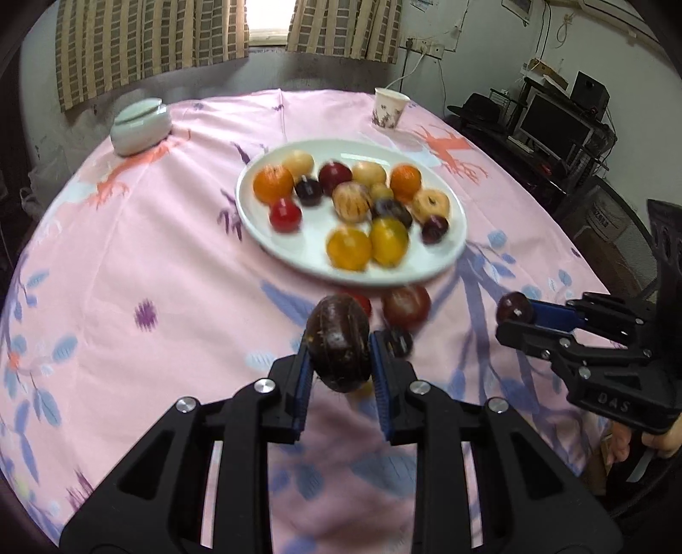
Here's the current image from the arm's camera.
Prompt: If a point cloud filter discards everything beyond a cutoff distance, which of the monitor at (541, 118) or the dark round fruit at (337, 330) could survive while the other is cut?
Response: The dark round fruit.

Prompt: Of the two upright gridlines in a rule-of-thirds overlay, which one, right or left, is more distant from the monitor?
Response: Left.

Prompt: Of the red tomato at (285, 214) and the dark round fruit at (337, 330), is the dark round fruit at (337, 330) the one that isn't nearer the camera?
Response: No.

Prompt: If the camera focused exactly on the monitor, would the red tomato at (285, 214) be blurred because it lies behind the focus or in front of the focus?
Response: In front of the focus.

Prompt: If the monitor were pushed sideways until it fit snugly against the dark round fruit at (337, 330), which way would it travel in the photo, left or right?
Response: Left.

